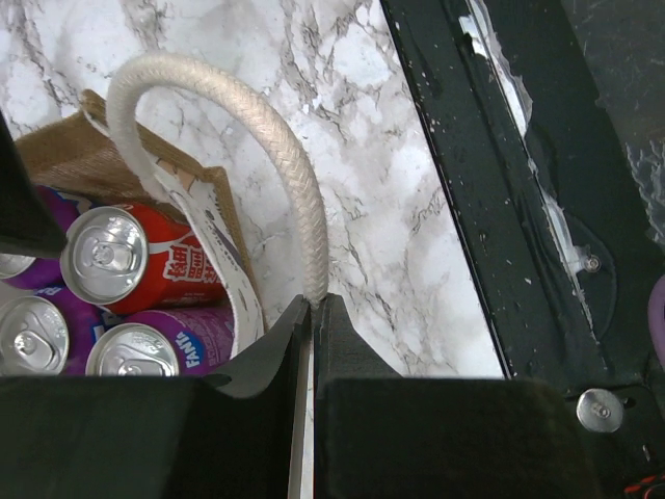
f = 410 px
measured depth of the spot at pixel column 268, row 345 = 10 centimetres.
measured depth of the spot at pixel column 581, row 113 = 30 centimetres.
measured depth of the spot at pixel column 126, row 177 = 25 centimetres.
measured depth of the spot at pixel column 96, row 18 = 37 centimetres.
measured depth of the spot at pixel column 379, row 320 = 31 centimetres.
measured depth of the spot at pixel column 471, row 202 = 31 centimetres.
